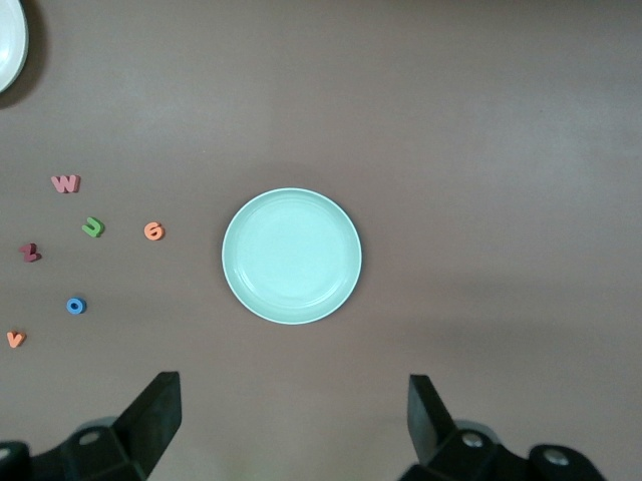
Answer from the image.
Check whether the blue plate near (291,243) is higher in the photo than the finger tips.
Yes
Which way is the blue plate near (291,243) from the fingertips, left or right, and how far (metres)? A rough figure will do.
Left by 0.03 metres
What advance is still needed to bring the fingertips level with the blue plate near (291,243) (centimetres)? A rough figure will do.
41 centimetres
